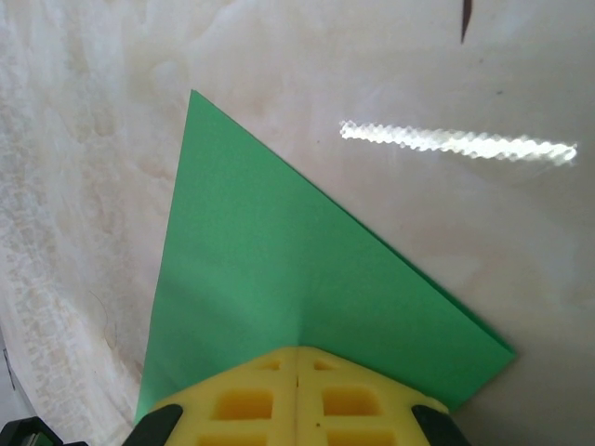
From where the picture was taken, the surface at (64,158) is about 18.1 cm away.
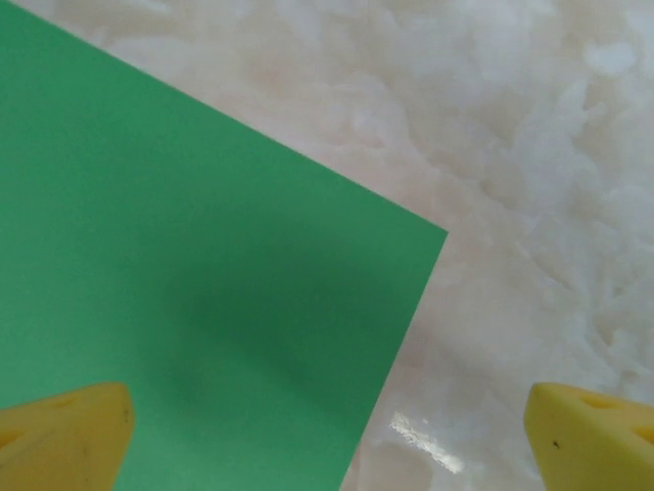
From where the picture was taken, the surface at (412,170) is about 15.9 cm away.
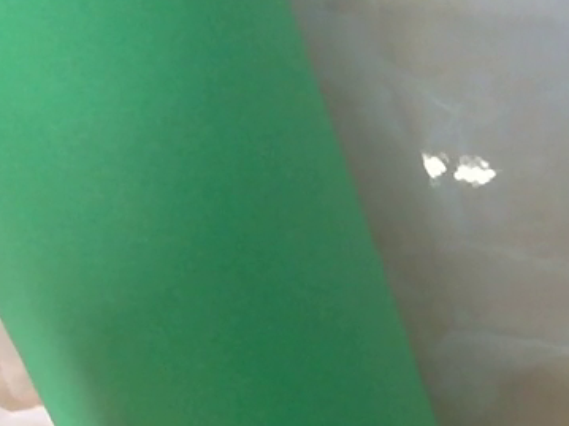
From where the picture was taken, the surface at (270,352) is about 7.7 cm away.
